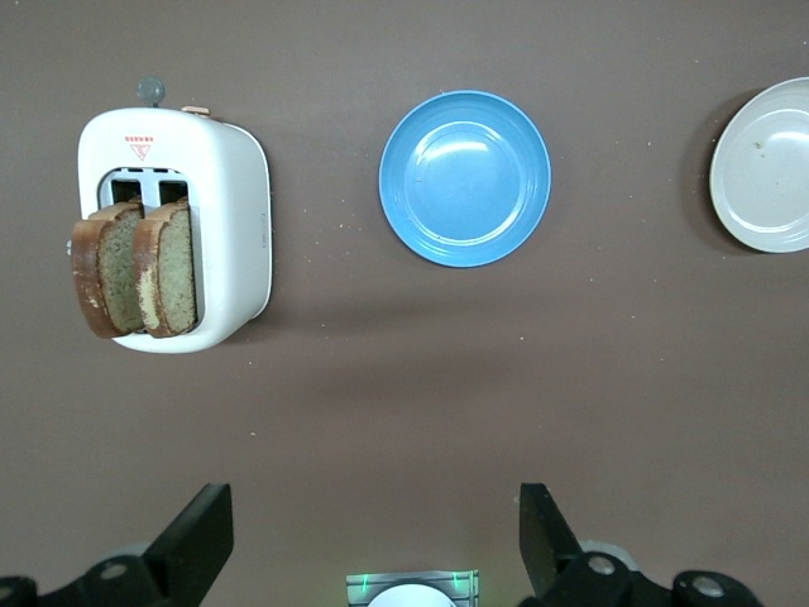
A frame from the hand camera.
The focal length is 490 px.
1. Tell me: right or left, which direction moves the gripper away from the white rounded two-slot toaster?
right
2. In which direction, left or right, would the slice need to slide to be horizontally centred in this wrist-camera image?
right
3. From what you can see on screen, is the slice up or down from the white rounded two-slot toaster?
down
